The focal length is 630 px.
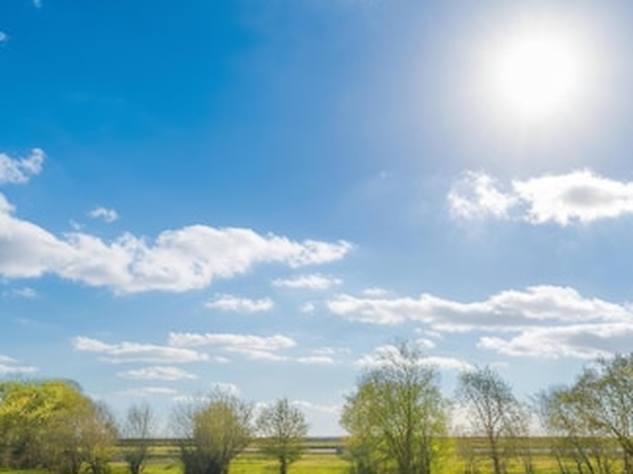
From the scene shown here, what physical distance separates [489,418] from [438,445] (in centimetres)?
631

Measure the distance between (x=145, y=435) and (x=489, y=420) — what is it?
3835 cm

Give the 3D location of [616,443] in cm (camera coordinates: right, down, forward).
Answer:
(2792, 1939, 5602)

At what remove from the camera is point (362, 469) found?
210 ft

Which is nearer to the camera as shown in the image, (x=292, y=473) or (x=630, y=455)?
(x=630, y=455)

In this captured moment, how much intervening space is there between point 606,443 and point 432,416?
16.8m

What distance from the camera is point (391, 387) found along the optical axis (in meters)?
65.0

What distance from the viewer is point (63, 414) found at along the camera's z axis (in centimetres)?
7607

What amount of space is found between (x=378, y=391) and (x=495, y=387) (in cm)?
1221

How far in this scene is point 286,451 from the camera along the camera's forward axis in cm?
7614

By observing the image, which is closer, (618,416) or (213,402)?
(618,416)

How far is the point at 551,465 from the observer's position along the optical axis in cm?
6769

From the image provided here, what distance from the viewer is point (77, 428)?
72521mm

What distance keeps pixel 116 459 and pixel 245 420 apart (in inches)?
608

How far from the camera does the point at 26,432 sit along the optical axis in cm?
7904

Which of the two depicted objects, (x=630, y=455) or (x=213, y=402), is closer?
(x=630, y=455)

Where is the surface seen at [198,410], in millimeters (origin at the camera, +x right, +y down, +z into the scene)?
(-13145, 19874, 71930)

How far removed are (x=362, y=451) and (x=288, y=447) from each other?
15.0 m

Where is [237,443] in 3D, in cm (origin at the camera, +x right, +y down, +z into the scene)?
(-889, 2405, 7282)

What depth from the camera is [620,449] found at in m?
57.6

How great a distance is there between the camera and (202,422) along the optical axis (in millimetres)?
70996
